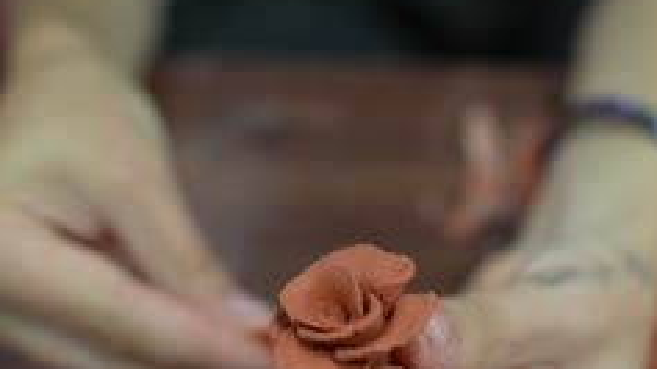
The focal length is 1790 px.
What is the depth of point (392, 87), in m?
0.748
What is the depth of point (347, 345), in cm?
41.1
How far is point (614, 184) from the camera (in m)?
0.596
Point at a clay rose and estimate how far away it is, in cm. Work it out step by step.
Pixel: (347, 317)
Edge pixels: (275, 364), (414, 267)
Apparent size = √((414 − 275)² + (364 − 267)²) = 169 px
Real size ≈ 3.9 cm
Depth = focal length × real size ÷ apparent size = 1790 × 3.9 ÷ 169 = 41.3 cm
